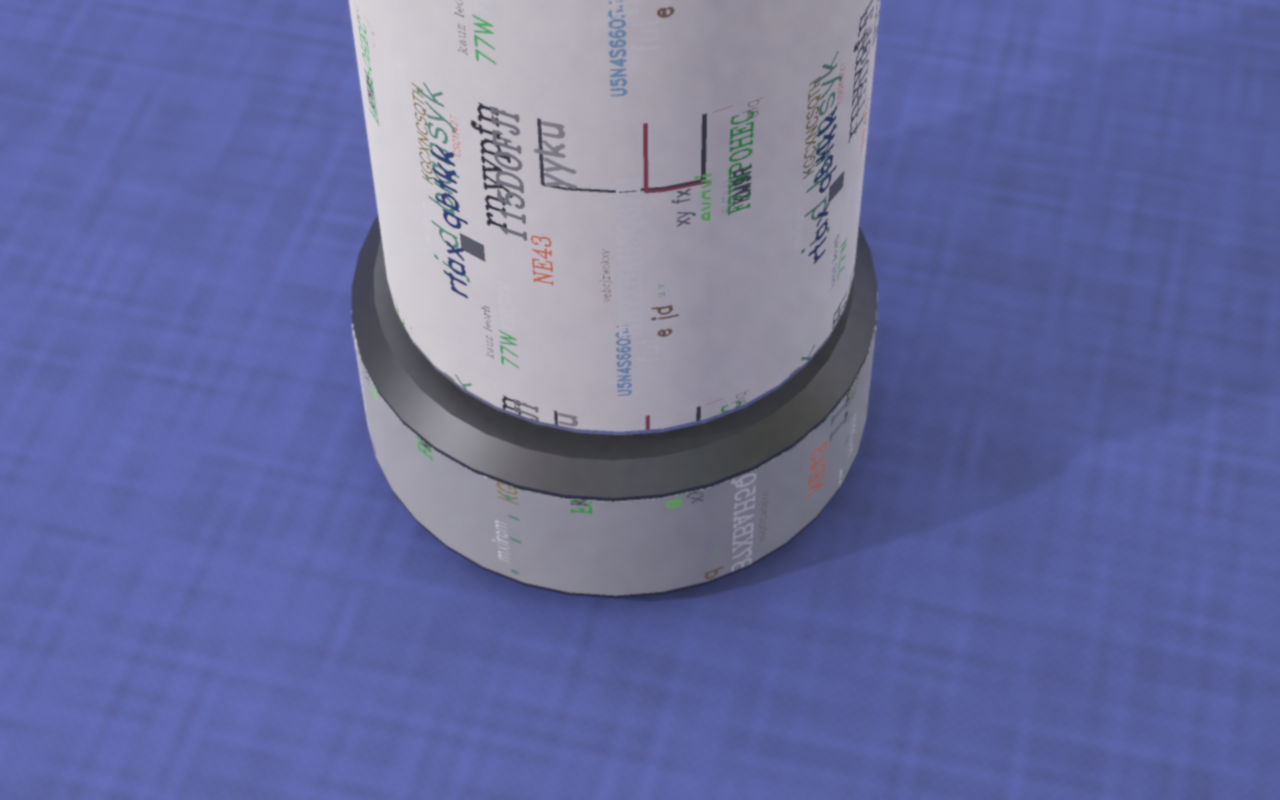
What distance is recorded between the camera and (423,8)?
0.293 m

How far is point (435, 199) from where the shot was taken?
0.322 meters

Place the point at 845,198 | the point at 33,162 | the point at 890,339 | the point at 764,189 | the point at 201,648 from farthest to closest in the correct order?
1. the point at 33,162
2. the point at 890,339
3. the point at 201,648
4. the point at 845,198
5. the point at 764,189

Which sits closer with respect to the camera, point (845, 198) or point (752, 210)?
point (752, 210)

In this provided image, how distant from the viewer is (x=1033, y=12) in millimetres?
462

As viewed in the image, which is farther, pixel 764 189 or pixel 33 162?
pixel 33 162

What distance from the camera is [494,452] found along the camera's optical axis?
1.156ft

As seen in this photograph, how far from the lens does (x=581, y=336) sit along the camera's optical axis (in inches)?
12.99

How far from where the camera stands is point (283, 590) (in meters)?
0.377

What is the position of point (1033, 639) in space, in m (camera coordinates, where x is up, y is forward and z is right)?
(-0.038, 0.370, 0.063)

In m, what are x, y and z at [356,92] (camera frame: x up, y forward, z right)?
(0.059, 0.449, -0.055)

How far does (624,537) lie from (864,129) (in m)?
0.073

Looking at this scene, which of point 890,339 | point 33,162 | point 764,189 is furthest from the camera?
point 33,162

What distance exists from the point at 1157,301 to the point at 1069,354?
0.021 meters

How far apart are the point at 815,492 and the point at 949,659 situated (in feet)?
0.111

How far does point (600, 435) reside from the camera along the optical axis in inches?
13.87

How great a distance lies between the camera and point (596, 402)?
34.1cm

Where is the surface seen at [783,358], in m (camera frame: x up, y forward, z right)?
(0.006, 0.348, 0.021)

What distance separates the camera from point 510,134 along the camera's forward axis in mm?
302

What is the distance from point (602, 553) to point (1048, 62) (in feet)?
0.505

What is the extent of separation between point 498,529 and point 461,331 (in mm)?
38

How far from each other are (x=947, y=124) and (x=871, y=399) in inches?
2.73

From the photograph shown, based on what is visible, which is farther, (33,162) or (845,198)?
(33,162)
